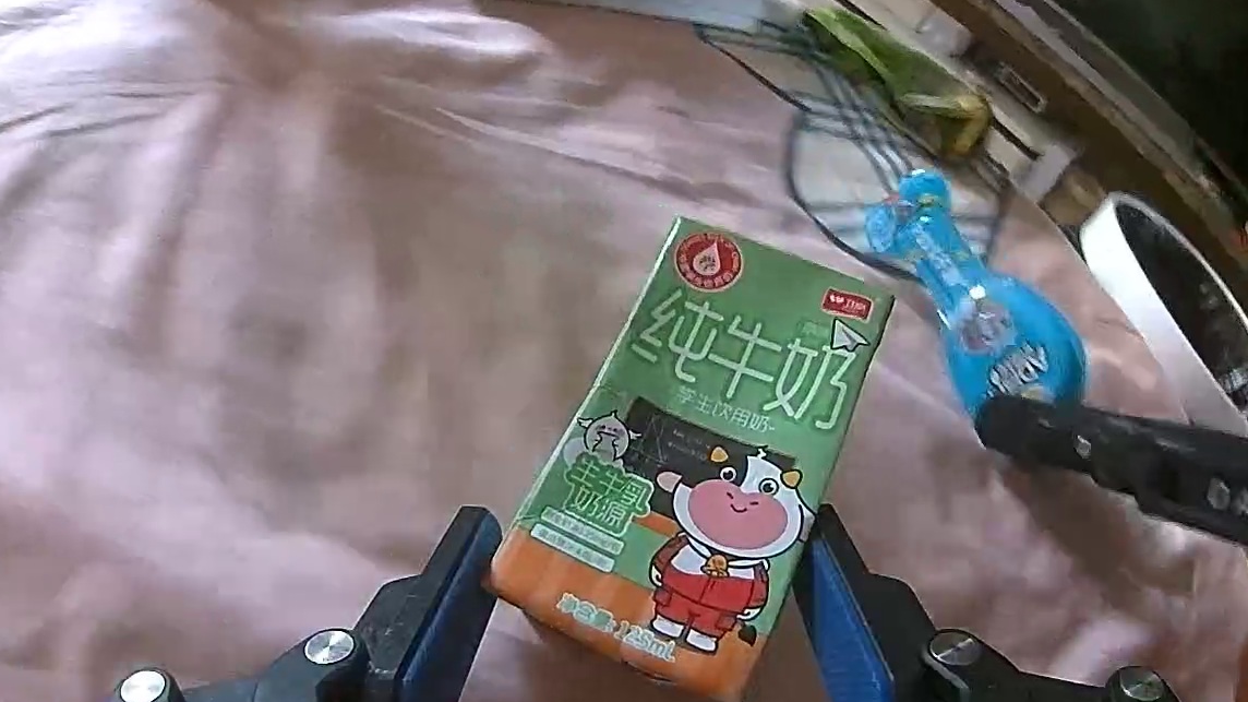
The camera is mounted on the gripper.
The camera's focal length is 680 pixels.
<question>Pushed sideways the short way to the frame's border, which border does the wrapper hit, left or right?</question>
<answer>Right</answer>
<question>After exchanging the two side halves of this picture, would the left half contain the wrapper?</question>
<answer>Yes</answer>
